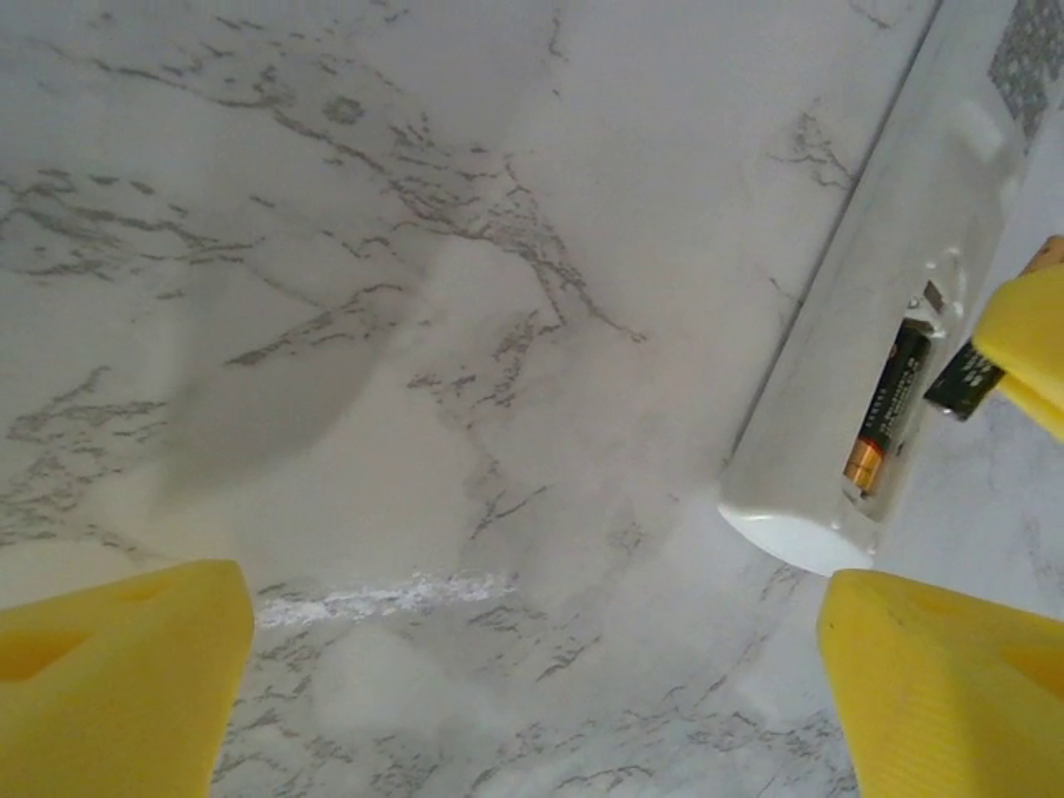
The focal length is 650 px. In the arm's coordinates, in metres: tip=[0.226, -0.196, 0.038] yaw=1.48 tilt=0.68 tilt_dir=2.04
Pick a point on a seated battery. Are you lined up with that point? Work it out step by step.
Seated battery: pixel (883, 414)
Spot straight below the gripper: (446, 534)
Offset right in the picture: about 0.104 m
Offset up in the picture: about 0.015 m
Picture right, in the arm's axes = (cos(yaw), sin(yaw)) = (cos(1.48), sin(1.48)) = (0.091, 0.996)
Picture up, in the arm's axes = (-sin(yaw), cos(yaw)) = (-0.996, 0.091)
Move = offset right * picture right + offset up * picture up = 0.104 * (0.091, 0.996) + 0.015 * (-0.996, 0.091) = (-0.005, 0.105) m
Target = tip + move = (0.226, -0.196) + (-0.005, 0.105) = (0.221, -0.091) m
Distance to move = sqrt((-0.005)^2 + 0.105^2) = 0.105 m
Lined up (within 0.02 m)? 0.105 >= 0.02, so no
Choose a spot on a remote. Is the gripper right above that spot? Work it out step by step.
Remote: pixel (866, 283)
Spot straight below the gripper: (446, 534)
Offset right in the picture: about 0.101 m
Offset up in the picture: about 0.046 m
Picture right, in the arm's axes = (cos(yaw), sin(yaw)) = (cos(1.48), sin(1.48)) = (0.091, 0.996)
Picture up, in the arm's axes = (-sin(yaw), cos(yaw)) = (-0.996, 0.091)
Move = offset right * picture right + offset up * picture up = 0.101 * (0.091, 0.996) + 0.046 * (-0.996, 0.091) = (-0.037, 0.105) m
Target = tip + move = (0.226, -0.196) + (-0.037, 0.105) = (0.189, -0.091) m
Distance to move = sqrt((-0.037)^2 + 0.105^2) = 0.111 m
Lined up (within 0.02 m)? 0.111 >= 0.02, so no
